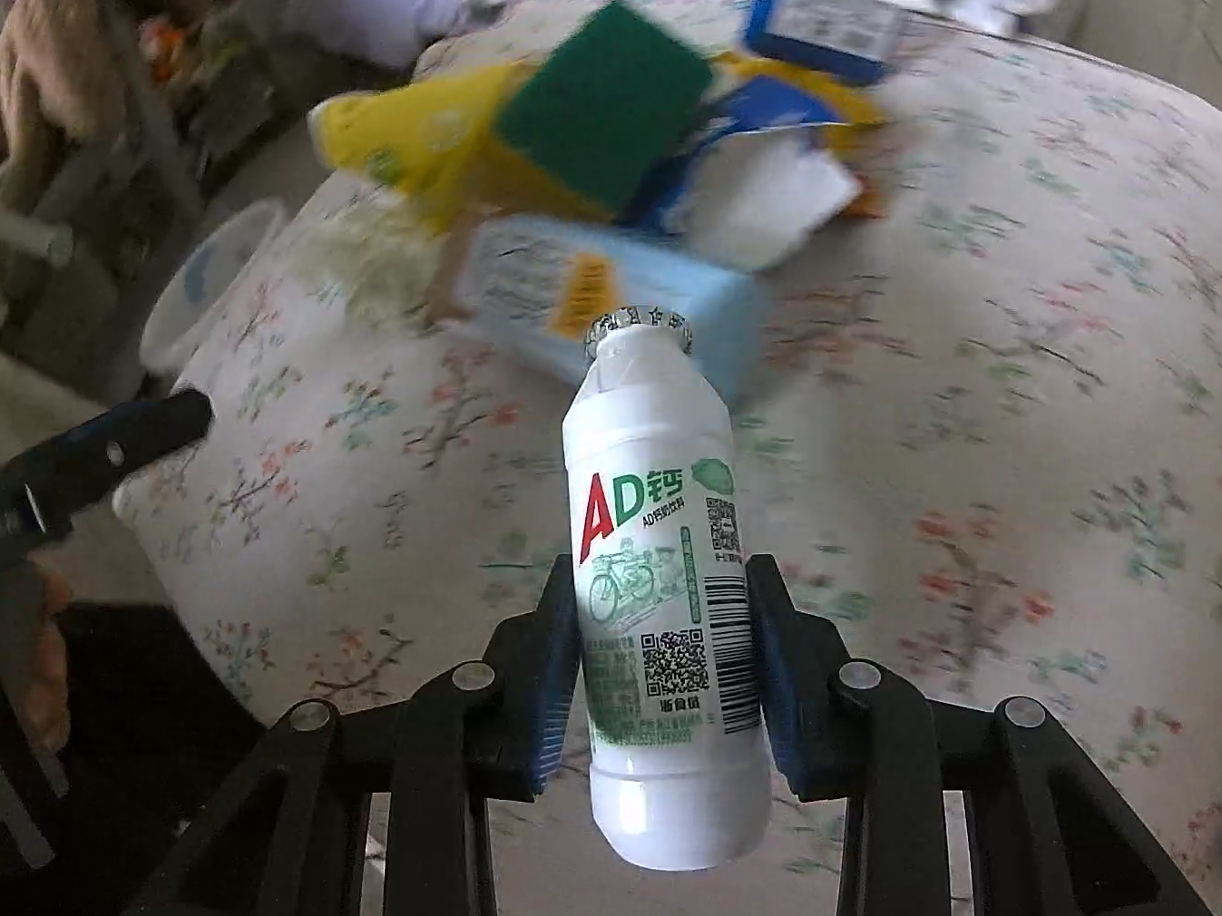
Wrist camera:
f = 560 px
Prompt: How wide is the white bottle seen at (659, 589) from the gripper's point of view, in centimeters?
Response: 3.1 cm

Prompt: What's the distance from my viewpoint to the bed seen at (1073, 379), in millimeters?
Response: 169 mm

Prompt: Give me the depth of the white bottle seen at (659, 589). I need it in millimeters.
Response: 92 mm

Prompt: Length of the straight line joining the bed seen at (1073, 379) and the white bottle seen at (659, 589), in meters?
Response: 0.177 m

